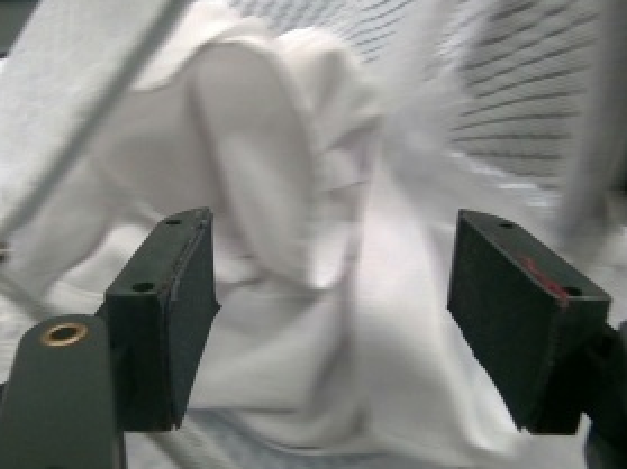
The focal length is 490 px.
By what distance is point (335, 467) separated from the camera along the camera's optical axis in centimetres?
16.6

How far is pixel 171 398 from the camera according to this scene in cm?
7.4

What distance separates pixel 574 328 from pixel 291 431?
0.112 m

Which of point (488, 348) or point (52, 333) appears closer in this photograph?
point (52, 333)

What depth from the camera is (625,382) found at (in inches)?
2.52

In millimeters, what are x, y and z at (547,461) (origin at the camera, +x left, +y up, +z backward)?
(-88, -85, -189)

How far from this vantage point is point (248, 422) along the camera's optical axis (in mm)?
164

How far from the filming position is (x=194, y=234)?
0.091 m

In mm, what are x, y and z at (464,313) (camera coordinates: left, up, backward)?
(-31, -16, -102)

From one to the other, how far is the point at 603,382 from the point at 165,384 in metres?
0.063

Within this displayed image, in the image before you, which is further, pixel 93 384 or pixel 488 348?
pixel 488 348

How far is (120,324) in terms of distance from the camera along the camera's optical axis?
2.76 inches

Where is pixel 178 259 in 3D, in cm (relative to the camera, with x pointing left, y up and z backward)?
(2.3, -0.4, -8.1)

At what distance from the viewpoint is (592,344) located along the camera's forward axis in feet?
0.243

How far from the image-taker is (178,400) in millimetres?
76

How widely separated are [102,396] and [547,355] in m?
0.062

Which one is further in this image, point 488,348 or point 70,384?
point 488,348

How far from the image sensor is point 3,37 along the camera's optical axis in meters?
1.424

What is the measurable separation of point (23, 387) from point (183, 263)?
0.101 ft

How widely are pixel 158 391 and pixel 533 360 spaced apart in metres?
0.058
